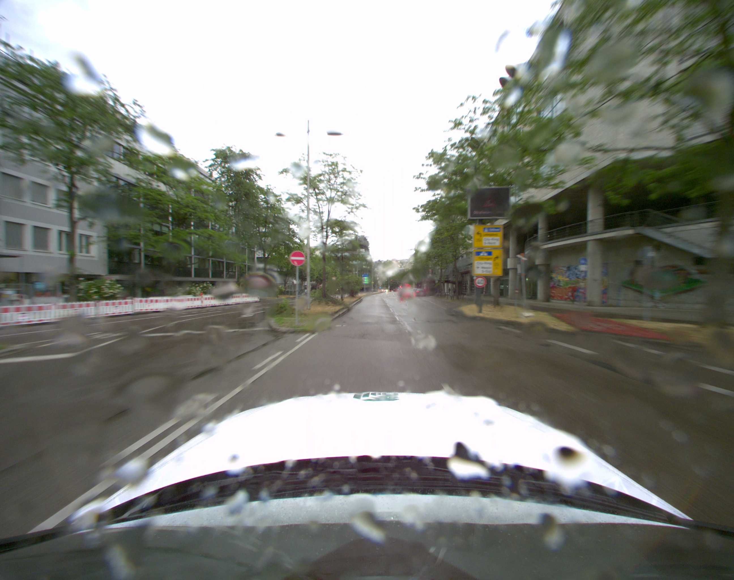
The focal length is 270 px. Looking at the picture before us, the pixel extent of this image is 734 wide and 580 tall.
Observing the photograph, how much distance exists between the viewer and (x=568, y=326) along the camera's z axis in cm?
1046

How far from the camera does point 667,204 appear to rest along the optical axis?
79.7 ft

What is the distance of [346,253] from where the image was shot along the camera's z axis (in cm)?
2969

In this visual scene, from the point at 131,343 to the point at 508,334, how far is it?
12120 mm

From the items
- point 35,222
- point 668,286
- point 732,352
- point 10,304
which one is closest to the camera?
point 732,352

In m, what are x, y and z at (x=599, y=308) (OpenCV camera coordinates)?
(13.54, 1.21, 16.38)

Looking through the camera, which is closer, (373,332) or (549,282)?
(373,332)

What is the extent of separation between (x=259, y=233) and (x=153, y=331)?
37.0 m

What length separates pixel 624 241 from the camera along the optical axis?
18.1 m

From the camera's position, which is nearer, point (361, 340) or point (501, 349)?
point (501, 349)

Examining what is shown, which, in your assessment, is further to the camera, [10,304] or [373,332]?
[10,304]

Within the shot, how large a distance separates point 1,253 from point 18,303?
18.6 feet

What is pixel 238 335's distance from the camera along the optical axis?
32.2 feet

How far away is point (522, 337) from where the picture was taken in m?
8.50

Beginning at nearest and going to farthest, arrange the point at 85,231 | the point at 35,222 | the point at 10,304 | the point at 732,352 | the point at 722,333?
the point at 732,352
the point at 722,333
the point at 10,304
the point at 35,222
the point at 85,231

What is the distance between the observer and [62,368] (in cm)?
596

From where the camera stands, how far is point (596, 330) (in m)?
9.54

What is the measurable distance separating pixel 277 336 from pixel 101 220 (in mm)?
20258

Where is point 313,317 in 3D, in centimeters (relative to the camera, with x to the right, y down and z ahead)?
(-314, 154, 1476)

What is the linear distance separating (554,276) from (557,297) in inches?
75.2

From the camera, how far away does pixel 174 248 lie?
889 inches

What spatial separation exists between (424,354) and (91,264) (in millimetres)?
30382

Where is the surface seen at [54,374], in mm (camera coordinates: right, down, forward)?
(-6284, 1685, 5432)
